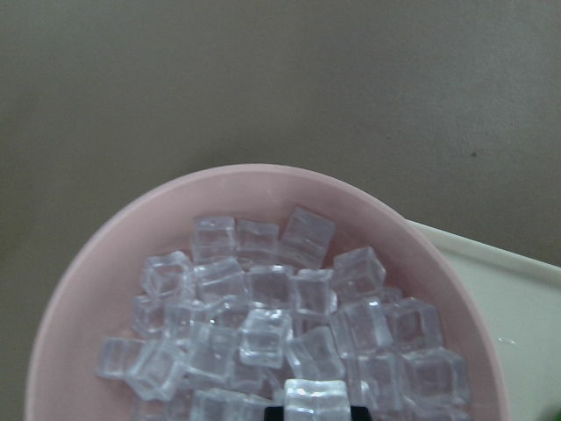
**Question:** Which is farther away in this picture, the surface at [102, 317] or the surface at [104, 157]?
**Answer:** The farther one is the surface at [104, 157].

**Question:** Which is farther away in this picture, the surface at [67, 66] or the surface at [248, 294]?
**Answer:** The farther one is the surface at [67, 66].

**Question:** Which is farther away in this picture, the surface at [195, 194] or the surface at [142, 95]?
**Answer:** The farther one is the surface at [142, 95].

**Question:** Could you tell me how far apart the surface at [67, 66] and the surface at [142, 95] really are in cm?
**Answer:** They're about 7.7 centimetres apart.

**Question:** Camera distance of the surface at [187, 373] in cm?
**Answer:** Approximately 20.1 centimetres.

